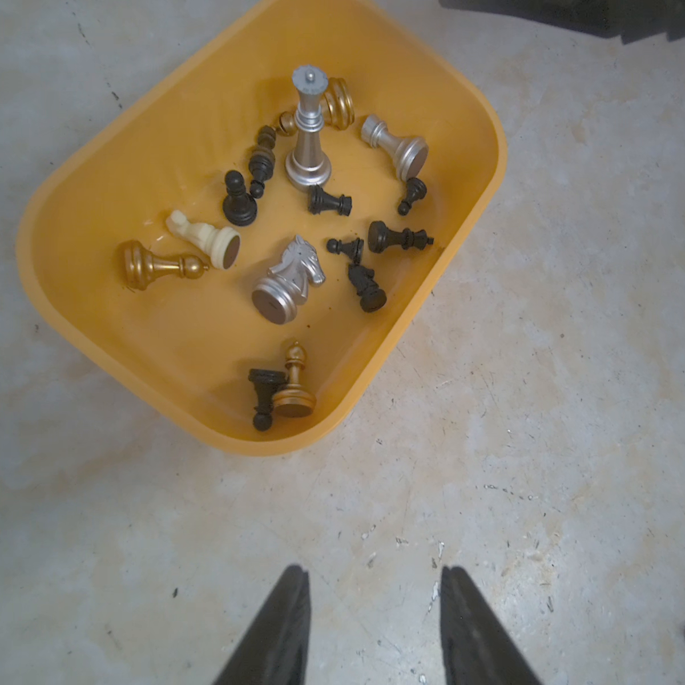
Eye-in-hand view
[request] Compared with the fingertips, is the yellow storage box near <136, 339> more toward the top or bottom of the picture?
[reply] top
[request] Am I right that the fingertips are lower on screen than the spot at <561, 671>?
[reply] no
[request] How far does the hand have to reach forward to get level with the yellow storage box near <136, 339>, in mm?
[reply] 135
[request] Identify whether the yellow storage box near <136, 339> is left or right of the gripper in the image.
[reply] left
